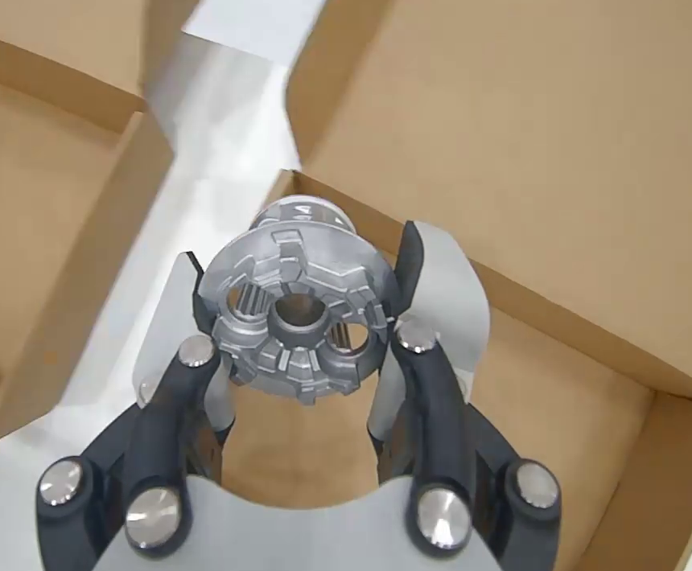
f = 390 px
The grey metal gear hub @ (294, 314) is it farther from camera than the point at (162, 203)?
No
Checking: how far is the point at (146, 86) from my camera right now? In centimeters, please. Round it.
22 centimeters
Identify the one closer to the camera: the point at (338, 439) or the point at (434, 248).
The point at (434, 248)
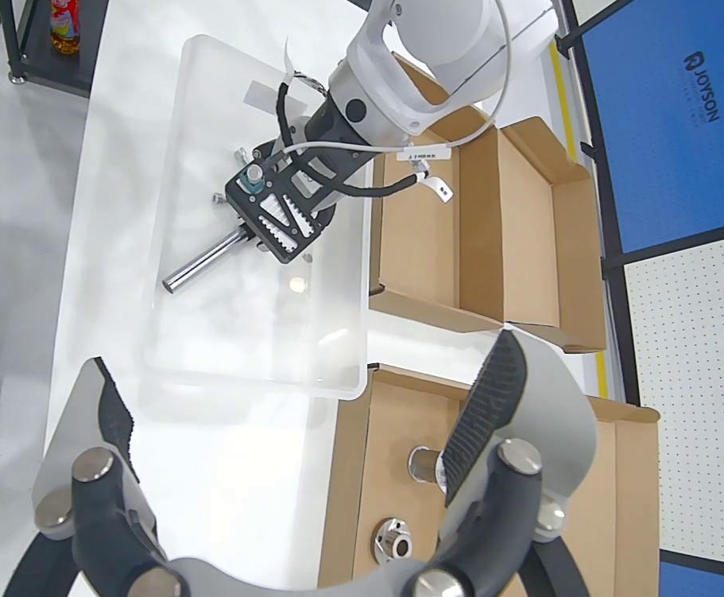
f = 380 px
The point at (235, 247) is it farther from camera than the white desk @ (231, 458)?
Yes
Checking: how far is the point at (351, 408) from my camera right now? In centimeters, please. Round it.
38 centimeters
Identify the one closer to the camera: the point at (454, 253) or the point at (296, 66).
The point at (296, 66)
